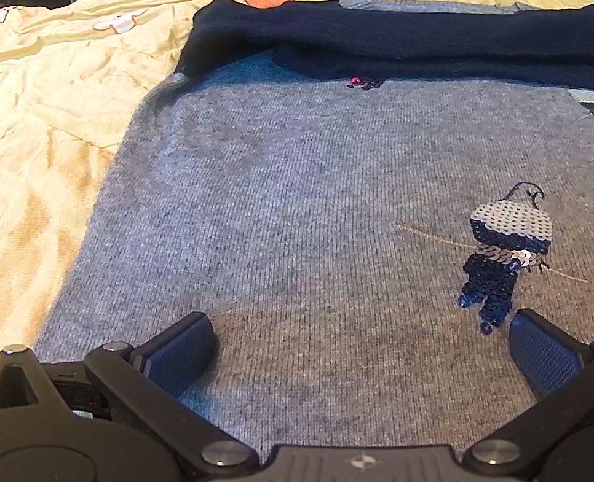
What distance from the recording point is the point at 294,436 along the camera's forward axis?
0.120m

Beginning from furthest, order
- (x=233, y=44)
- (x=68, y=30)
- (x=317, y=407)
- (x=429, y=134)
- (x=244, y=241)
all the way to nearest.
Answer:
(x=68, y=30) → (x=233, y=44) → (x=429, y=134) → (x=244, y=241) → (x=317, y=407)

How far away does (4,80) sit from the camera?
34.0 centimetres

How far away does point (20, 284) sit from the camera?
0.171m

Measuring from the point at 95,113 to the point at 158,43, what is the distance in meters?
0.117

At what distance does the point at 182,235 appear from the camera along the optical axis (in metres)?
0.181

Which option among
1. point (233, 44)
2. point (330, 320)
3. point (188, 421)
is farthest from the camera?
point (233, 44)

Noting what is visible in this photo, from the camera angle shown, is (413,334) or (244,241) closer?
(413,334)

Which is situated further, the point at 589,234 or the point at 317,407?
the point at 589,234

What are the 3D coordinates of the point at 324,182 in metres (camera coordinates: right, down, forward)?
(0.012, -0.025, 0.198)

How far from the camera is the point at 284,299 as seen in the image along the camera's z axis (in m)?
0.155

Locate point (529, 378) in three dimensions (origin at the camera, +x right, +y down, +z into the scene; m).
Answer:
(0.066, 0.041, 0.118)

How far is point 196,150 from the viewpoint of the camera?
0.220 metres

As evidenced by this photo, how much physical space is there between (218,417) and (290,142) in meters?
0.138

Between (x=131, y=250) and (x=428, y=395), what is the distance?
0.407ft

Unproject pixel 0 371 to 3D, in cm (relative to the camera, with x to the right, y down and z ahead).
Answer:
(-6.5, 2.9, 8.2)

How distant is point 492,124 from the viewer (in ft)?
0.729

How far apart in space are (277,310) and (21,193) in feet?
0.528

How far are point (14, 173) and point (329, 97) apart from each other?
192mm

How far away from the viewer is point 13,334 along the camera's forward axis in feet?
0.503

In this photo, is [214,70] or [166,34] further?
[166,34]

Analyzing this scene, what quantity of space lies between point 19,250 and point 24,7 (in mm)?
638

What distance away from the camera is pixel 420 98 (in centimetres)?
24.8
